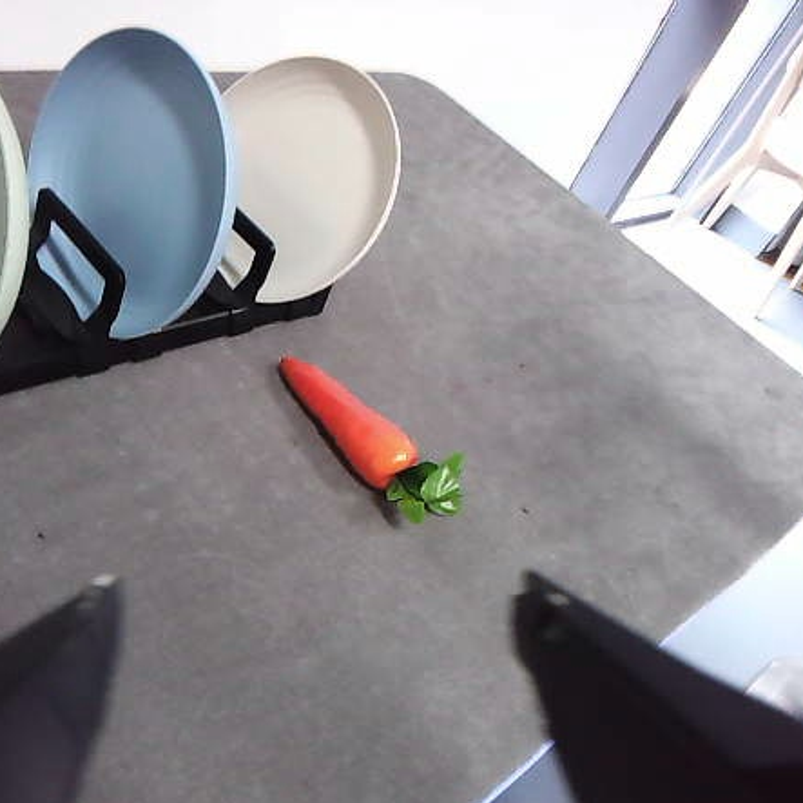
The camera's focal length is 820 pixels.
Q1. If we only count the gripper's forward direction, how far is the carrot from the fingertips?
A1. The fingertips would draw even with the carrot after a forward move of 41.3 cm.

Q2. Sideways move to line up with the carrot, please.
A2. With respect to the gripper tips, the lateral displacement of the carrot is 3.6 cm to the right.

